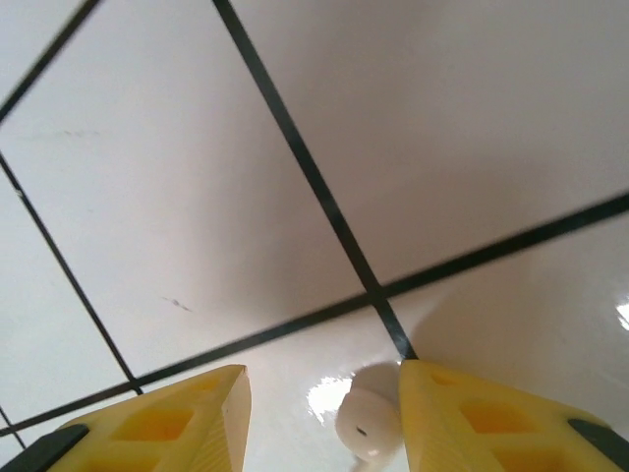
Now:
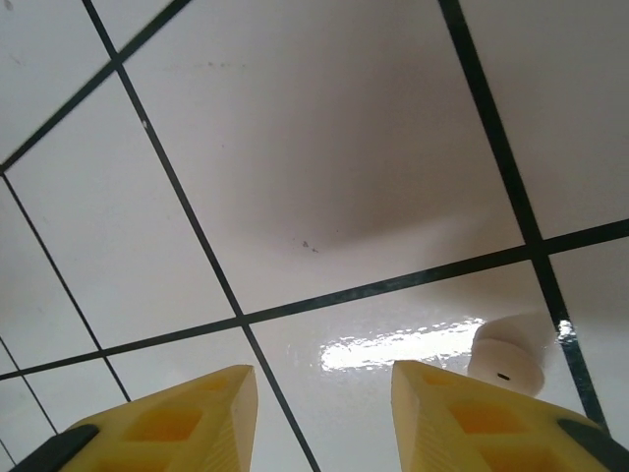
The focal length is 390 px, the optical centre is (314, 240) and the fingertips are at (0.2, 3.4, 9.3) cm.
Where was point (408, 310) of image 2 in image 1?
[280, 363]
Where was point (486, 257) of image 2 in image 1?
[336, 306]
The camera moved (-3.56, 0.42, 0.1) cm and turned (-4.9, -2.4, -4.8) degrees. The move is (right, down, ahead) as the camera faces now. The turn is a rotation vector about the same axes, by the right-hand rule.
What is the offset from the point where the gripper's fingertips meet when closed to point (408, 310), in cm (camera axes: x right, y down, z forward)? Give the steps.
Same point in image 1: (280, 363)
Lens distortion: small
Corrected for the turn = (280, 363) rotated by (4.9, 2.4, 4.8) degrees = (288, 324)
Shift in x = 288 - 408 = -120 px
Pixels from centre = 288 - 314 = -26 px
Depth = (focal length · move right - pixels from centre · move ahead) / shift = (390 · (-3.56) - (-26) · 0.1) / (-120) = (-1388.4 - (-2.6)) / (-120) = -1385.8 / (-120) = 11.5 cm
Right of the camera = (x - centre x) · depth / focal length = (408 - 314) · 11.5 / 390 = 2.8 cm
Down from the camera = (y - centre y) · depth / focal length = (310 - 240) · 11.5 / 390 = 2.1 cm
From the fingertips = (right, down, depth) - fingertips = (2.8, 2.1, 11.5) - (0.2, 3.4, 9.3) = (2.6, -1.3, 2.2) cm
Would the fingertips close on that exact spot? no
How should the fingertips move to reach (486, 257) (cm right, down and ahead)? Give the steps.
Same point in image 1: (336, 306)
Lens distortion: small
Corrected for the turn = (336, 306) rotated by (4.9, 2.4, 4.8) degrees = (348, 275)
Shift in x = 348 - 486 = -138 px
Pixels from centre = 348 - 314 = 34 px
Depth = (focal length · move right - pixels from centre · move ahead) / shift = (390 · (-3.56) - 34 · 0.1) / (-138) = (-1388.4 - 3.4) / (-138) = -1391.8 / (-138) = 10.1 cm
Right of the camera = (x - centre x) · depth / focal length = (486 - 314) · 10.1 / 390 = 4.5 cm
Down from the camera = (y - centre y) · depth / focal length = (257 - 240) · 10.1 / 390 = 0.4 cm
From the fingertips = (right, down, depth) - fingertips = (4.5, 0.4, 10.1) - (0.2, 3.4, 9.3) = (4.3, -3.0, 0.8) cm
Would the fingertips close on that exact spot? no
